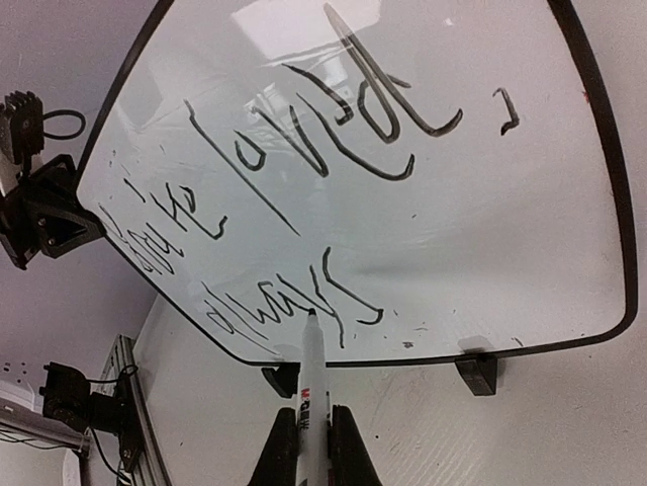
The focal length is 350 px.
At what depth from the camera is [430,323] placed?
15.8cm

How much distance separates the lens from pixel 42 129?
20.8 centimetres

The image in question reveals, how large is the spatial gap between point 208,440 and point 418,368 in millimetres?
251

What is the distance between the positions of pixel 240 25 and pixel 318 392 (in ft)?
0.380

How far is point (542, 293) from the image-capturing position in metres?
0.118

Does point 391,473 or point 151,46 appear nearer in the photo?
point 151,46

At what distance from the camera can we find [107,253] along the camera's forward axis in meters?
0.575

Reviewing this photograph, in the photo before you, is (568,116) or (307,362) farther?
(307,362)

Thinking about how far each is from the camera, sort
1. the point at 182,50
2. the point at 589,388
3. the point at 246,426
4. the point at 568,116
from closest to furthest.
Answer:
the point at 568,116, the point at 182,50, the point at 589,388, the point at 246,426

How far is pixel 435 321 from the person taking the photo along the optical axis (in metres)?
0.156

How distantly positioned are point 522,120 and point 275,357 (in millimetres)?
235

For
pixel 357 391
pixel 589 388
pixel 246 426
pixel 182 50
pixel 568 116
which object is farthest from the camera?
pixel 246 426

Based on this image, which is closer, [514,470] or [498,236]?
[498,236]

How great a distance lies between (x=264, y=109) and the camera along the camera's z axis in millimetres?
113

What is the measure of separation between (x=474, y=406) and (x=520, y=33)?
18.1 cm

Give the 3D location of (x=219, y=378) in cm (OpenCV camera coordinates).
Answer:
(-10.6, 14.8, 35.5)

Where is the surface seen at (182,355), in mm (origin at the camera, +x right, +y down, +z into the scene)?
(-185, 155, 443)

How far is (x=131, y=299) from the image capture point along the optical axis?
24.42 inches

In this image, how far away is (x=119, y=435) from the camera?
0.435 metres

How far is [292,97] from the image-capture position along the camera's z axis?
0.348 feet

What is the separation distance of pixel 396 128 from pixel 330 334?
0.445 feet

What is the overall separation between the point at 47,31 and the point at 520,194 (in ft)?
2.333

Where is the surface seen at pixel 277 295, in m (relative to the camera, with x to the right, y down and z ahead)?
(-0.022, 0.029, 0.195)
